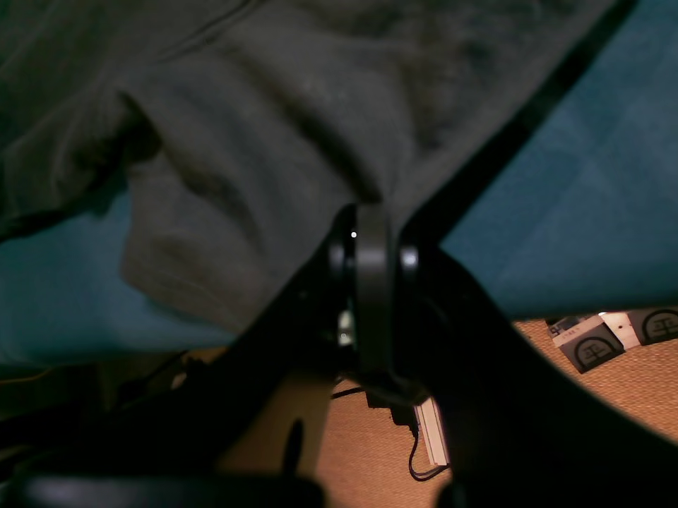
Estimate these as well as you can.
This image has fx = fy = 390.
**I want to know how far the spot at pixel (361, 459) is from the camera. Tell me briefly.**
About 103.1 cm.

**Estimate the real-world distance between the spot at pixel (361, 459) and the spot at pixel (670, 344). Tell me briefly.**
roughly 77.1 cm

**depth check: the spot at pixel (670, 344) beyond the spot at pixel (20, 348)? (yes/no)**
Yes

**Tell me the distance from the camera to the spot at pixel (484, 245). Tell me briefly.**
10.6 cm from the camera.

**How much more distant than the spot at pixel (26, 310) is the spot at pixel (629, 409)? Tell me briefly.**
It's 42.1 cm deeper.

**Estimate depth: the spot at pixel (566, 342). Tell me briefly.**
Depth: 69.1 cm.

